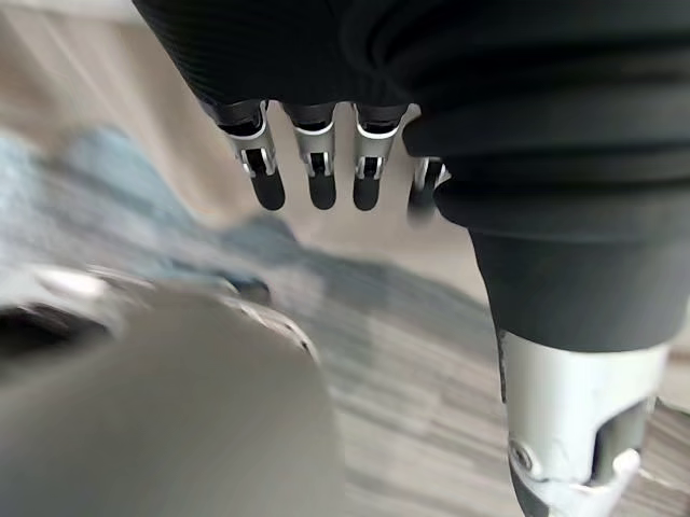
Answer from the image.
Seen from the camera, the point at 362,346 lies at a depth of 57.8 centimetres.
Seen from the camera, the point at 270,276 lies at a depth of 53.2 centimetres.
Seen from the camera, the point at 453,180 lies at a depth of 6.5 centimetres.
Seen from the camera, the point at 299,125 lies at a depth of 13.8 centimetres.
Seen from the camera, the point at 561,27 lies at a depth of 4.1 centimetres.
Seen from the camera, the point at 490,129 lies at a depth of 5.1 centimetres.
